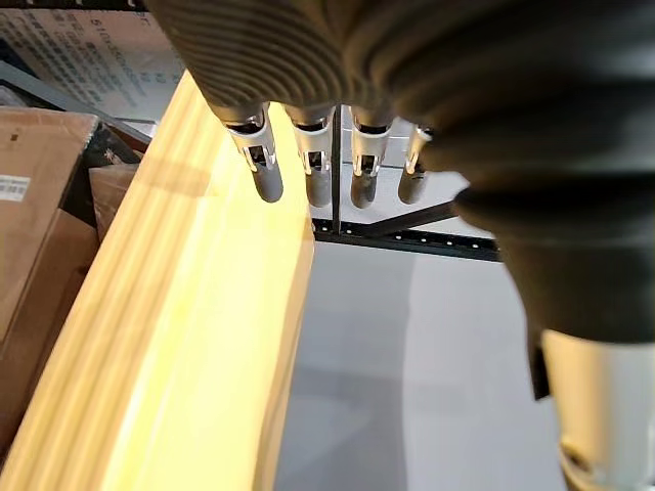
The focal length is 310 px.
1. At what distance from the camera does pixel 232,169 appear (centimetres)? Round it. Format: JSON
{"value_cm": 20}
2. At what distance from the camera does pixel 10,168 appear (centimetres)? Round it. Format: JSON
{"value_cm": 32}
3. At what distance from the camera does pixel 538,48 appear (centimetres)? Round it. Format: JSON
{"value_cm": 4}
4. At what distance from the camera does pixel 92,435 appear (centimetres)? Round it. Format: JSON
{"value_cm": 13}
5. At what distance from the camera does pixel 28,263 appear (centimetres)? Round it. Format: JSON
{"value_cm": 29}
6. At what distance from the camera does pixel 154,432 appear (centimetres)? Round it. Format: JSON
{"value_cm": 14}
